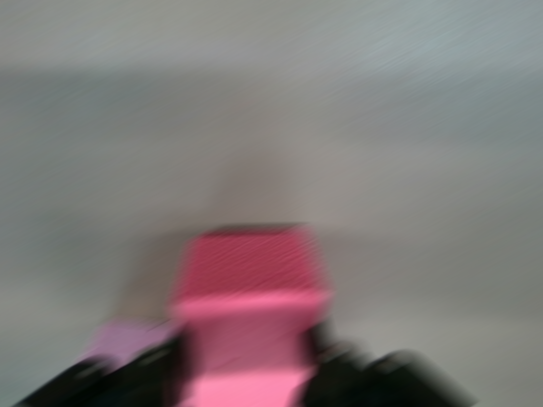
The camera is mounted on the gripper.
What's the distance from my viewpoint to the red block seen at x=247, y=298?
approximately 4.8 in
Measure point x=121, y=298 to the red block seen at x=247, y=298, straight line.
approximately 4.8 in
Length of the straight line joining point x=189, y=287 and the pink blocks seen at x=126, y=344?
approximately 4.2 in
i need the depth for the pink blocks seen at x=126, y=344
approximately 7.9 in
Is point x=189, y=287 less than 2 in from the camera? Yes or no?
no
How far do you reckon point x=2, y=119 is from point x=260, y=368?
approximately 7.0 in
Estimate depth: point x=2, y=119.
approximately 6.6 in
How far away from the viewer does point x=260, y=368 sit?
approximately 5.2 in
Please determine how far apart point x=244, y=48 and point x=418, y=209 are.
approximately 4.9 in
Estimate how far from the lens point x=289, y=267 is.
approximately 5.6 in
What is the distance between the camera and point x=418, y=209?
approximately 7.2 in
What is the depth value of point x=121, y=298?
approximately 8.1 in
